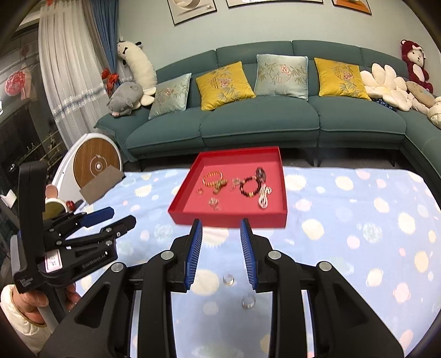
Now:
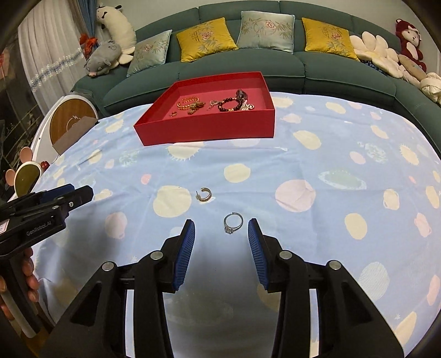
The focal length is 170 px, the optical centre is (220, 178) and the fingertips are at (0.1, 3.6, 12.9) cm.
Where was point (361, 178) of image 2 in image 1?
[351, 263]
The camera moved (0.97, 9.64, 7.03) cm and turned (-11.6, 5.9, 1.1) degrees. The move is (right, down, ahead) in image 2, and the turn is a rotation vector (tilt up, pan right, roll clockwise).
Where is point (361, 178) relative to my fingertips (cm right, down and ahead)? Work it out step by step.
Match in image 1: (351, 263)
Lens distortion: too large to triangulate
Depth ≈ 17.5 cm
Right of the camera ≈ 19.5 cm
Down from the camera ≈ 0.0 cm
Offset = (right, down, depth) - fingertips = (19.5, 0.0, 17.5) - (0.1, 3.6, 12.9) = (19.4, -3.6, 4.6) cm
Would closing now pinch that exact spot? no
